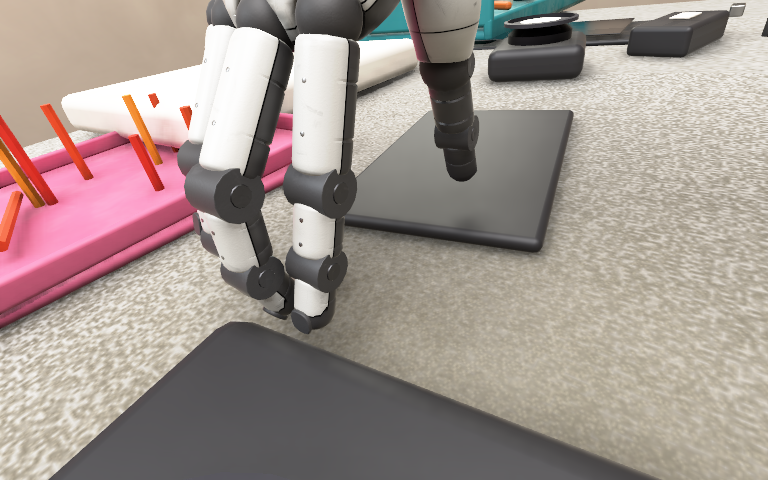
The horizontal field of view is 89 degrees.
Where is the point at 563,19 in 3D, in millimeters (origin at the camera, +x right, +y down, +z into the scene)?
(263, -323, 574)

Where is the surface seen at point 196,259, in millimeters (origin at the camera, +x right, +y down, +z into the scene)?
(-150, 16, 313)

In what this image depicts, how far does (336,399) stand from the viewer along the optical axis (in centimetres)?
13.2

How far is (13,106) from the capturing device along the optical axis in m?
1.463

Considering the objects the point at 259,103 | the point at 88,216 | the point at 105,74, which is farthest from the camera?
the point at 105,74

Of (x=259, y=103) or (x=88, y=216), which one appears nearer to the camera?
(x=259, y=103)

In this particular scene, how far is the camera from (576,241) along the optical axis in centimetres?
26.7

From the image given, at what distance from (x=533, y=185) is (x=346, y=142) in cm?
21.0

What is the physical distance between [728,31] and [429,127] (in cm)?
68.2

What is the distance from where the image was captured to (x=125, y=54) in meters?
1.697

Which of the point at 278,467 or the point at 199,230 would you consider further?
the point at 199,230

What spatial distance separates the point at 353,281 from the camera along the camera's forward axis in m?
0.263

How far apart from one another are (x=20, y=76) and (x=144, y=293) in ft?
5.862

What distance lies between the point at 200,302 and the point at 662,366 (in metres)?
0.269

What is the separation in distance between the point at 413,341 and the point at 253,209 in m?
0.111

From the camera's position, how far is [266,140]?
0.157 meters

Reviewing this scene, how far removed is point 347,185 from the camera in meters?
0.163

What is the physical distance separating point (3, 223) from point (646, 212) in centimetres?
52.8

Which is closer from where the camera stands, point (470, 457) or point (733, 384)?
point (470, 457)

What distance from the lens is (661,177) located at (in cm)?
32.2

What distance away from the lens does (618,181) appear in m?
0.326

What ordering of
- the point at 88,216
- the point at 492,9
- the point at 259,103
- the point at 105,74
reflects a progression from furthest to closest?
1. the point at 105,74
2. the point at 492,9
3. the point at 88,216
4. the point at 259,103

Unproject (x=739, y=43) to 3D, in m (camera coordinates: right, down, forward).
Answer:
(0.581, -0.321, 0.640)
